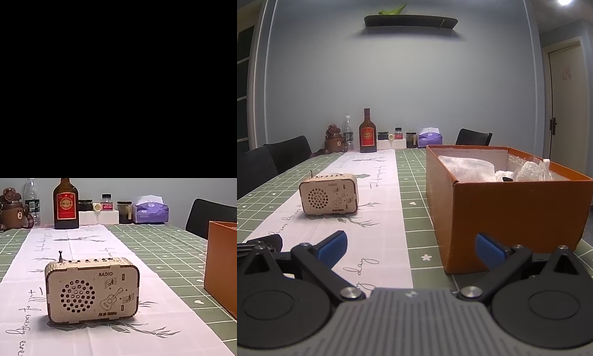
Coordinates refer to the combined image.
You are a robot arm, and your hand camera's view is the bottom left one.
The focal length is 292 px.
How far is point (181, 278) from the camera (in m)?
0.53
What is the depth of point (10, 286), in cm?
51.4
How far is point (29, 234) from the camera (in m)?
1.02
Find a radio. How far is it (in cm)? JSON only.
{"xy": [91, 292], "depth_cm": 35.5}
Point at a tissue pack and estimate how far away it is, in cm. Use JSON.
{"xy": [150, 210], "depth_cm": 119.4}
